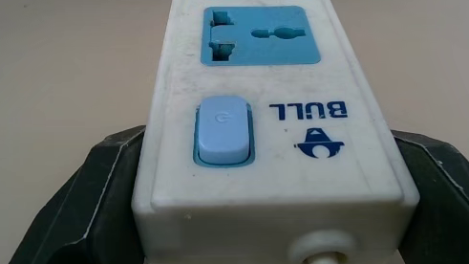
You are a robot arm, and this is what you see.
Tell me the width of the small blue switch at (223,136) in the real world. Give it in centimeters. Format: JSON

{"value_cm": 1.0}

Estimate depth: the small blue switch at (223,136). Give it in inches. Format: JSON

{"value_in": 2.9}

